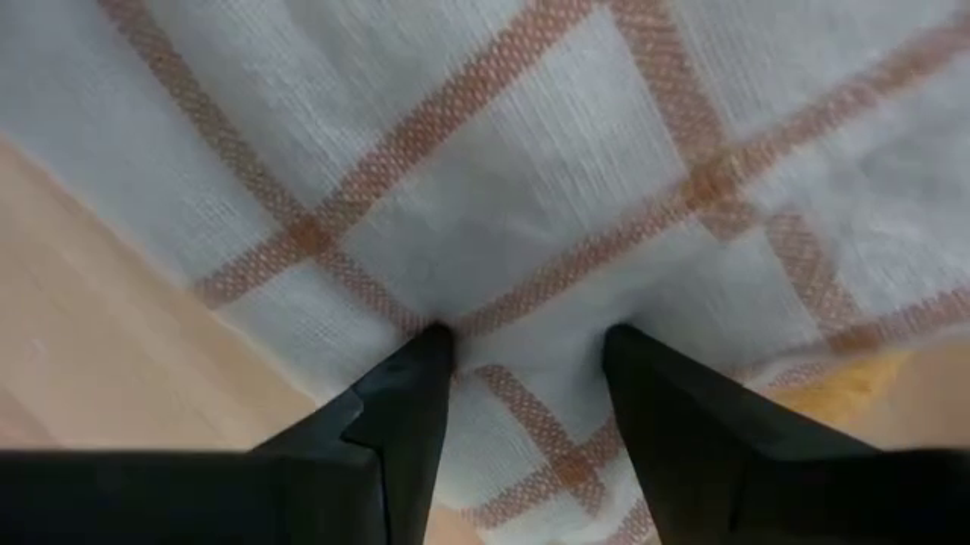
Q: gripper has to go left to reach the yellow towel @ column 888, row 377?
Options: Yes | No
A: No
Q: To center the gripper's aim on the checked cloth @ column 516, row 309, which vertical direction in the camera picture?
Options: down | up
A: up
Q: Relative to my fingertips, how far to the side is the checked cloth @ column 516, row 309? I need it in cm.
A: Left: 0.4 centimeters
